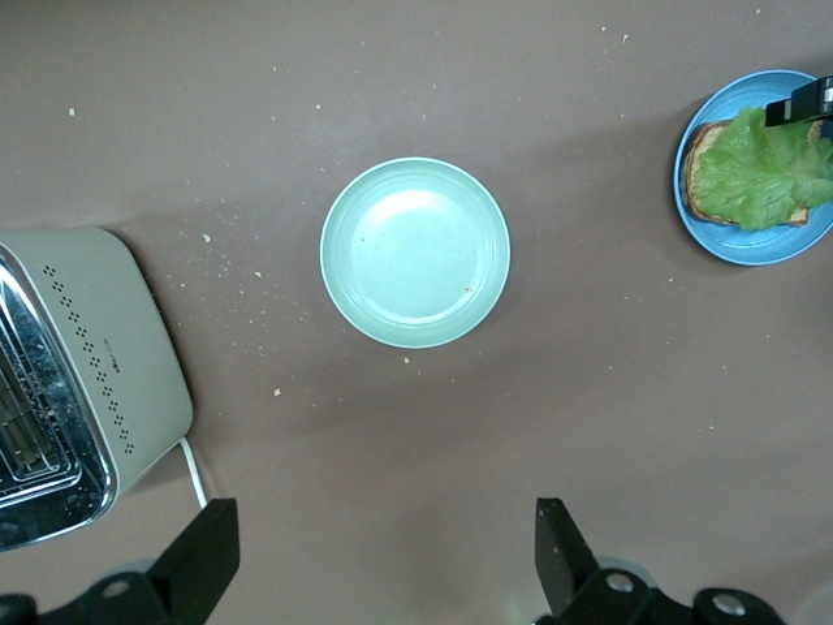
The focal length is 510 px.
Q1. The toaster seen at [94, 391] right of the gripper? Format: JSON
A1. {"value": false}

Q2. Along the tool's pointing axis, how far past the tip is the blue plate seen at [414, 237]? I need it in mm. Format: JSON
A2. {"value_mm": 388}

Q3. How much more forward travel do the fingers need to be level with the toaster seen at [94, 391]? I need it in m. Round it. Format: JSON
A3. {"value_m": 0.23}

